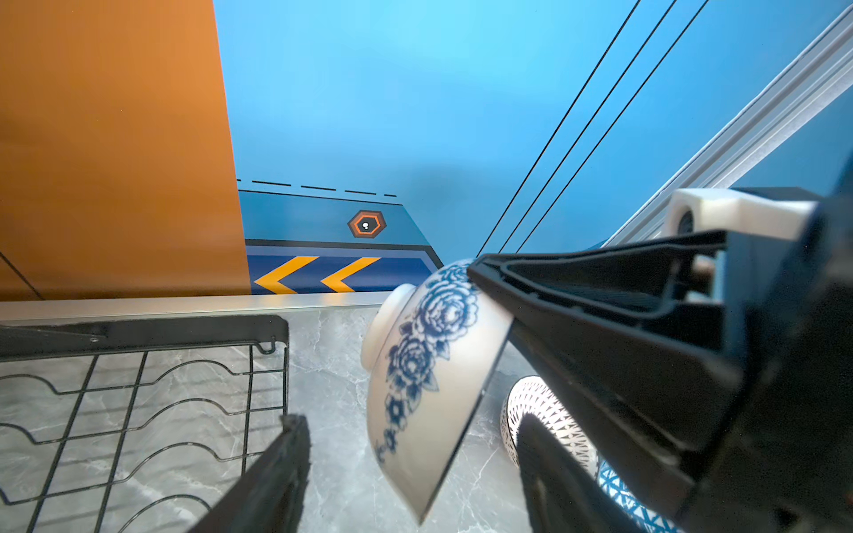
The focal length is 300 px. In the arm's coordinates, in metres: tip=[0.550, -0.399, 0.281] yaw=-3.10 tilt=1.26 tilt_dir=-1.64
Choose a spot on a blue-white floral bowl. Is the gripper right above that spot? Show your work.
Blue-white floral bowl: at (433, 361)
Spot straight below the gripper: (401, 445)
Error right in the image ≈ 0.005 m
Error up in the image ≈ 0.020 m
Image right, in the arm's axes = (cos(yaw), sin(yaw)) = (cos(-3.10), sin(-3.10)) = (-0.999, -0.042)
Image up, in the arm's axes = (-sin(yaw), cos(yaw)) = (0.042, -0.999)
Move = error right * image right + error up * image up = 0.005 * (-0.999, -0.042) + 0.020 * (0.042, -0.999) = (-0.004, -0.020) m
New position = tip + move = (0.550, -0.399) + (-0.004, -0.020) = (0.546, -0.419) m
Distance to move = sqrt((-0.004)^2 + (-0.020)^2) = 0.02040 m
Lined up (within 0.02 m)? 0.02040 >= 0.02, so no
